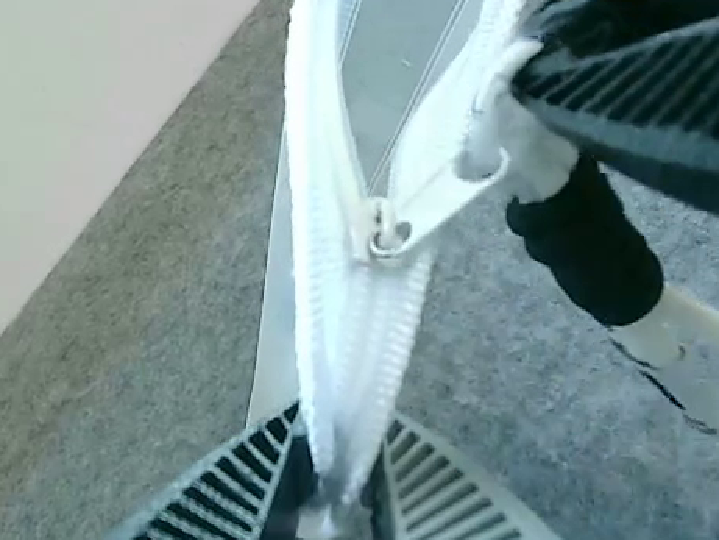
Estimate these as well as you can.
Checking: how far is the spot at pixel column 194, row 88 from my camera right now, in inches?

Approx. 19.6 inches

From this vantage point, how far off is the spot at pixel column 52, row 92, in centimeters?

Approx. 43.0 centimeters

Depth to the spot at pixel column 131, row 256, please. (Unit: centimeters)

Approx. 41.8 centimeters

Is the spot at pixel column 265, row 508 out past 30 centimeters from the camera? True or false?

False

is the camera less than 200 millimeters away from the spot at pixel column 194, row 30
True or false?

False

